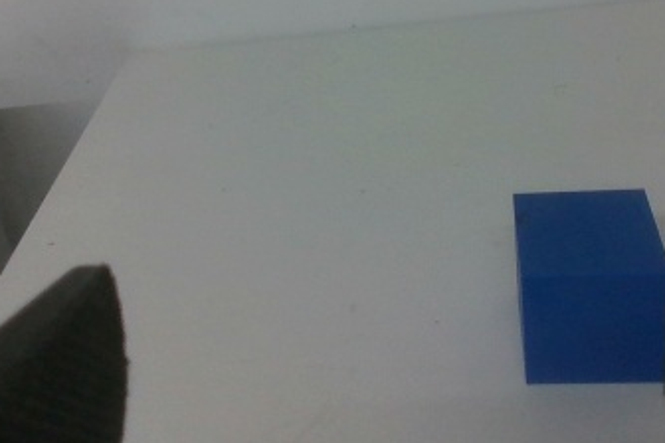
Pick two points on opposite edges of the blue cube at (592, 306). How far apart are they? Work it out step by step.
Real size ≈ 6.9 cm
Edge pixels: (589, 193), (595, 382)
Size in pixels = √((595 − 589)² + (382 − 193)²) = 189 px
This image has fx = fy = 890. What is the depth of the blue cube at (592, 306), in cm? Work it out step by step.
Distance from the camera = focal length × real size ÷ size in pixels = 890 × 6.9 ÷ 189 = 32.5 cm
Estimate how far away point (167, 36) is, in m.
0.661
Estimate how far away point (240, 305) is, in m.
0.399
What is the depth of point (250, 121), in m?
0.552
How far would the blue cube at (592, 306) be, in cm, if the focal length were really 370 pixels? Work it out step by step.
Distance from the camera = focal length × real size ÷ size in pixels = 370 × 6.9 ÷ 189 = 13.5 cm
